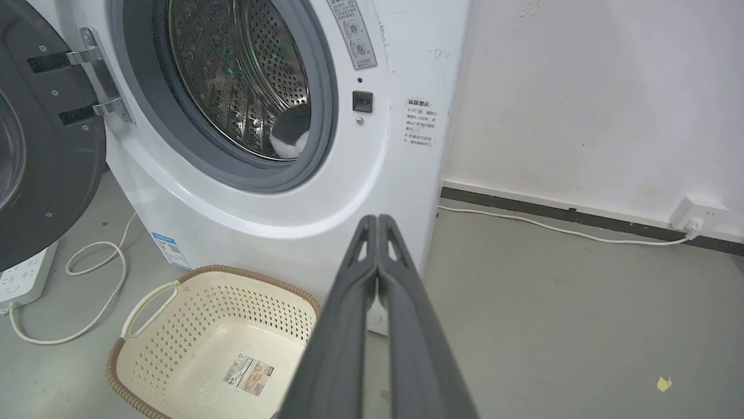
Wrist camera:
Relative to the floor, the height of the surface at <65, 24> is 55.9 cm.
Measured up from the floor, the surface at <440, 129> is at 47.5 cm.
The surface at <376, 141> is 44.4 cm above the floor.
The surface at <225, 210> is 26.0 cm above the floor.
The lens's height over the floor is 59.8 cm.
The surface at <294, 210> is 30.0 cm above the floor.
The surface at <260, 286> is 13.5 cm above the floor.
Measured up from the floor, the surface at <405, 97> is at 50.3 cm.
